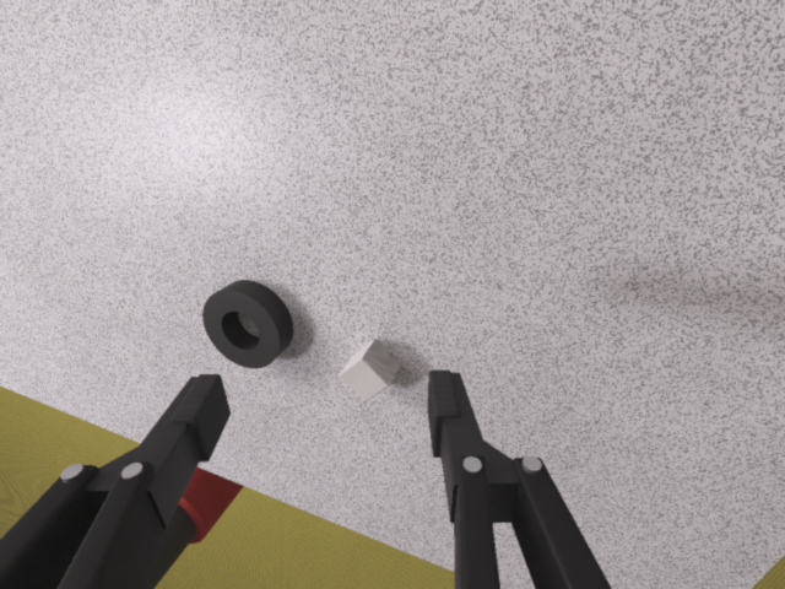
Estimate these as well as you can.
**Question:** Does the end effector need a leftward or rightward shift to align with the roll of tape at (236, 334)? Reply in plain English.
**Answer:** To bring the tool in line with the roll of tape at (236, 334), nudge it left.

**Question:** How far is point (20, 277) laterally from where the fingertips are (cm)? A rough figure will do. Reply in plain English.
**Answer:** The off-center distance of point (20, 277) from the gripper centerline is 33 cm to the left.

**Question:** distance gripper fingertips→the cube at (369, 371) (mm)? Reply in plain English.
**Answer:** Straight-line range from the fingertips to the cube at (369, 371): 121 mm.

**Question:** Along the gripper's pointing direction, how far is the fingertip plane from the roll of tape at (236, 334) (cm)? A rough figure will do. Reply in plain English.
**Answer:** The fingertips would come level with the roll of tape at (236, 334) after a forward move of 15 cm.

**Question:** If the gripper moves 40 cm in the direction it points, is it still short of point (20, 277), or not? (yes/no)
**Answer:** No.

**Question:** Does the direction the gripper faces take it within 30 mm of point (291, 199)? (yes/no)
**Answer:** No.

